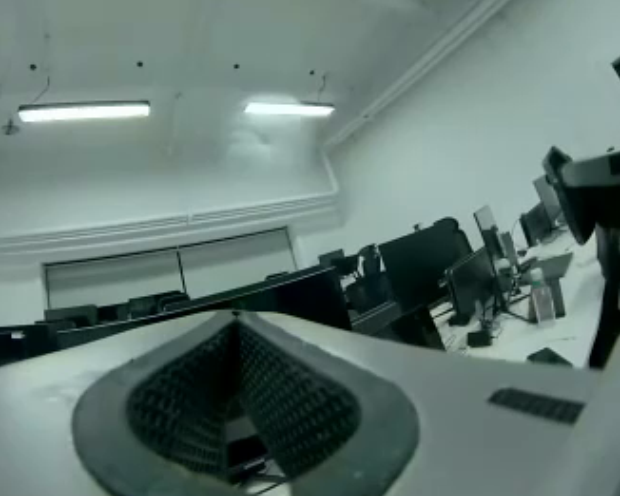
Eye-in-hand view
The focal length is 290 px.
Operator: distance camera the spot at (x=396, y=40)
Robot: Roughly 325.4 centimeters from the viewpoint.
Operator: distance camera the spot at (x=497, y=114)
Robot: Roughly 287.9 centimeters from the viewpoint.
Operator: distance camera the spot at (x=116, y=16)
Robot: Roughly 151.7 centimeters from the viewpoint.
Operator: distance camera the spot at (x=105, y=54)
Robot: Roughly 181.7 centimeters from the viewpoint.
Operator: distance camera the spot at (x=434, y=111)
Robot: Roughly 340.5 centimeters from the viewpoint.
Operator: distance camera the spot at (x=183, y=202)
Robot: Roughly 357.1 centimeters from the viewpoint.
